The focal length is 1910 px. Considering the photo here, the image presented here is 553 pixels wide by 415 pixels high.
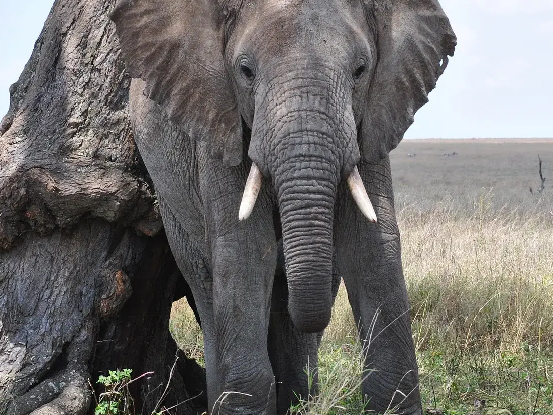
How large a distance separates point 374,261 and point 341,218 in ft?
1.02

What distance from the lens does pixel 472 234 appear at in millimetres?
24846

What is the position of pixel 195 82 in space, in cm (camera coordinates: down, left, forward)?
(-66, 42, 997)

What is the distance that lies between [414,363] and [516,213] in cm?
2388

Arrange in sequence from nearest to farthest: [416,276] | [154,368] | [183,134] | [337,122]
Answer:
[337,122], [183,134], [154,368], [416,276]

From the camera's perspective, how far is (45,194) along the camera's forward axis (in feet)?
39.6

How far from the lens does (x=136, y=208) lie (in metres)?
12.5

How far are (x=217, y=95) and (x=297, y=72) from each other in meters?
1.07

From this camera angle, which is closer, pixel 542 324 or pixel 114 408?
pixel 114 408

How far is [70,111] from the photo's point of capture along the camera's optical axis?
41.9 feet

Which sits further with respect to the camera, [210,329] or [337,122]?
[210,329]

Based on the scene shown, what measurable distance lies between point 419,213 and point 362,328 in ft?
70.0

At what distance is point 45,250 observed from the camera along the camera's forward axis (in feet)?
41.0

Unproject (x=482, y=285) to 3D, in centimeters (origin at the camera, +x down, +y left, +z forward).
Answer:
(71, -188, 1736)

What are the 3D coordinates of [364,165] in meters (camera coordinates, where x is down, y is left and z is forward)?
(-0.22, -0.46, 9.91)

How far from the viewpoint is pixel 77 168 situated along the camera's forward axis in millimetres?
12249

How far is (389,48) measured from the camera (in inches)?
397

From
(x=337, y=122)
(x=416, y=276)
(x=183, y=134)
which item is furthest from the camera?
(x=416, y=276)

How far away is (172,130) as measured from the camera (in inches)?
438

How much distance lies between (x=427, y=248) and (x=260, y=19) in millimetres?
12934

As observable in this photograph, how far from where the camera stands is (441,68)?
10.4m

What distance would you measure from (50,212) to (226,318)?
2793 millimetres

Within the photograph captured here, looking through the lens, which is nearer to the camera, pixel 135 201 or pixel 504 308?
pixel 135 201
